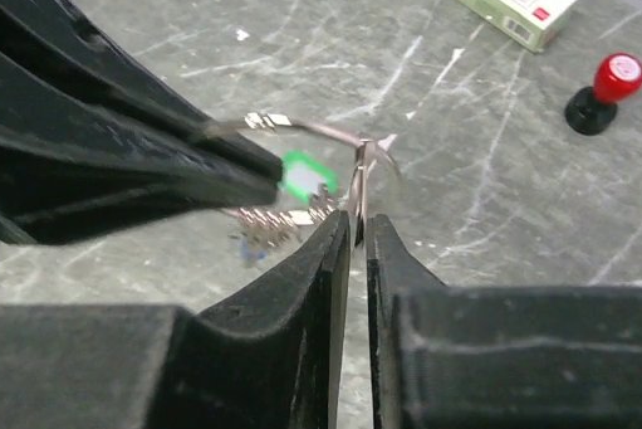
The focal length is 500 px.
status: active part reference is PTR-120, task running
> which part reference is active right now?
it's PTR-120
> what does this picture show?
dark gripper jaws are holding a thin metal ring with some small metal pieces on it, above a grey marbled surface.
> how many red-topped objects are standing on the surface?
there's just one.
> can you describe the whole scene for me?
a pair of black gripper fingers reaches up from the bottom and pinches a metal ring, with another dark gripper-like part coming in from the left. below is a grey surface with pale veins, with a red and black knobbed object on the right and part of a green and white box at the top. a small blurry green-edged thing sits behind the ring.
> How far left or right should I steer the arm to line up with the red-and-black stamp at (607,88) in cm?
My estimate is 18.5 centimeters right.
